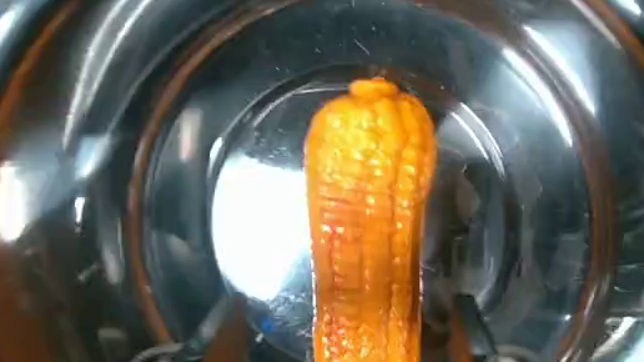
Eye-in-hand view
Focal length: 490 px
**Question:** Per the end effector's camera, does it need to go up or down to point at the corn at (x=368, y=250)?
**Answer:** Up

**Question:** distance left right from fingers to the corn at (x=368, y=250)? A rough figure will do. Don't use digits.
**Answer:** Six millimetres right

